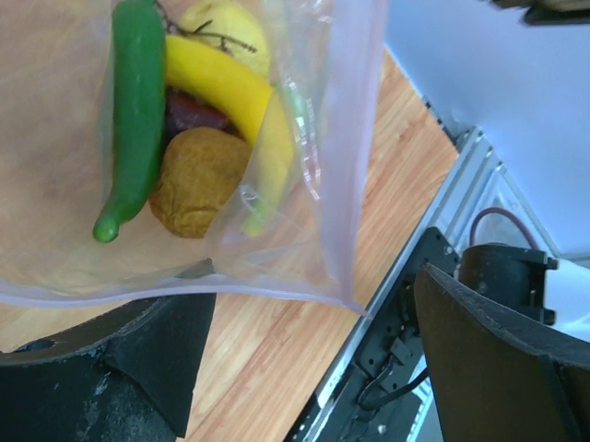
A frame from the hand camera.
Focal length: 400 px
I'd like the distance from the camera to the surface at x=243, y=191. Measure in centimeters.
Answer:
I'd estimate 22.7 cm.
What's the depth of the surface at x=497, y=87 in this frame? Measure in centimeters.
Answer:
The surface at x=497, y=87 sits about 54.0 cm away.
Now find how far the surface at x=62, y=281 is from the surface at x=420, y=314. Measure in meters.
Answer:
Just about 0.242 m.
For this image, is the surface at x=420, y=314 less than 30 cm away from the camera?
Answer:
yes
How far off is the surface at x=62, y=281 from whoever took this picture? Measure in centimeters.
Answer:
It's about 27.4 cm away.
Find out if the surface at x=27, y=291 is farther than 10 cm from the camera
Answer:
yes
